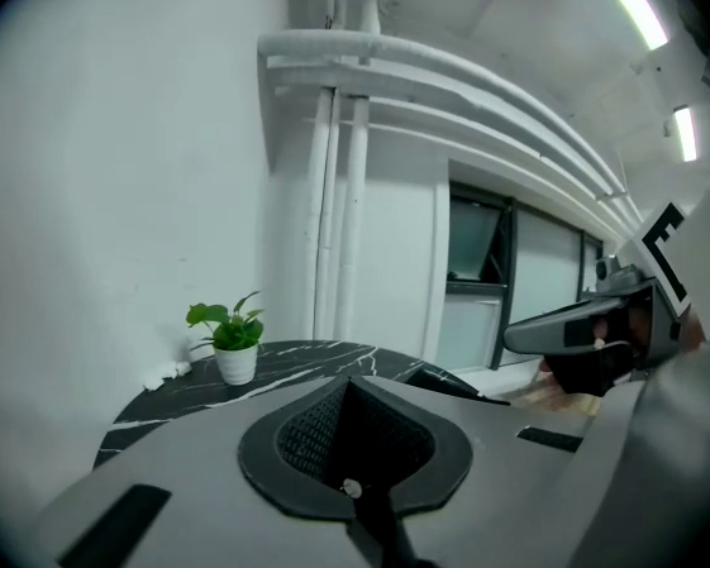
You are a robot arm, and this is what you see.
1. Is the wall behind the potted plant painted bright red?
No, the wall behind the plant is white.
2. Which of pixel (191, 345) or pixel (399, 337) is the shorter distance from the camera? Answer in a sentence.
Checking pixel (191, 345) against pixel (399, 337), the one with less depth is pixel (191, 345).
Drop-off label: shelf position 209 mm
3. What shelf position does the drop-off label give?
The drop-off label gives a shelf position of 209 mm.
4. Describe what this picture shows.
A wide-angle view from a gripper shows a small green plant in a white pot on a dark, white-veined table, with white pipes, windows and another handheld device in the room.
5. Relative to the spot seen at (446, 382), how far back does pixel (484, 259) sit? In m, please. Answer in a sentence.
Behind the spot seen at (446, 382), at a greater camera distance, sits pixel (484, 259), by 1.168 meters.
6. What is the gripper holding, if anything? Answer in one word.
Nothing
